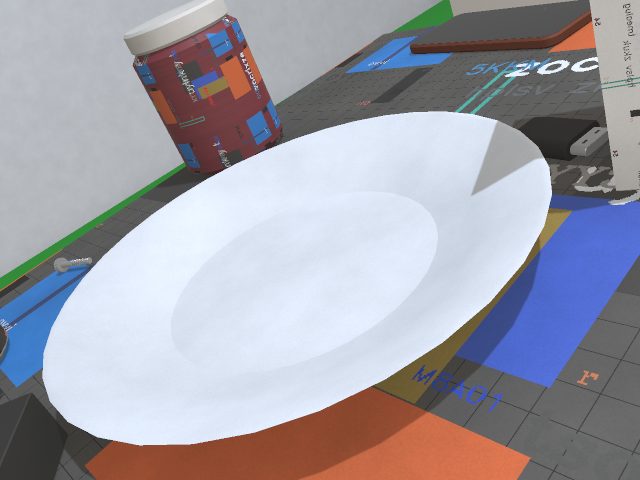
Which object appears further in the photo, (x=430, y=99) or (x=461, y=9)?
(x=461, y=9)

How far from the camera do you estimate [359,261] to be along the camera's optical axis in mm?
256

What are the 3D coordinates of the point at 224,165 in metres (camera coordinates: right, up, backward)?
(-0.068, 0.053, -0.420)

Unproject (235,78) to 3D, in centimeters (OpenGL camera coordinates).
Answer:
(-5.8, 11.0, -40.1)

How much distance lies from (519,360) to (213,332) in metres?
0.128

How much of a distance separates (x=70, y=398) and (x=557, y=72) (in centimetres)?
32.0

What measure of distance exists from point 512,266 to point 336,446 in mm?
78

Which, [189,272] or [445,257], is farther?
[189,272]

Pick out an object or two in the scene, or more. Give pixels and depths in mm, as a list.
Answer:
- plug (565,136): 268 mm
- phone (506,29): 441 mm

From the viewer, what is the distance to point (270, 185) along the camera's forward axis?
0.343m

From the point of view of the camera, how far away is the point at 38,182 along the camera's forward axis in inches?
98.20

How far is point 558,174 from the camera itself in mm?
263

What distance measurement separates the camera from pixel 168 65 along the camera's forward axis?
0.385 metres

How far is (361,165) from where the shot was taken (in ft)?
1.066

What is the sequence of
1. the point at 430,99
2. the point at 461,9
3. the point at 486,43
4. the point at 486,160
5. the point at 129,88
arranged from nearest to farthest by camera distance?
1. the point at 486,160
2. the point at 430,99
3. the point at 486,43
4. the point at 461,9
5. the point at 129,88

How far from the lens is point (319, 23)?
3210 mm

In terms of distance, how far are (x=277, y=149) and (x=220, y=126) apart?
7.0cm

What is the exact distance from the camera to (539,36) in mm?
400
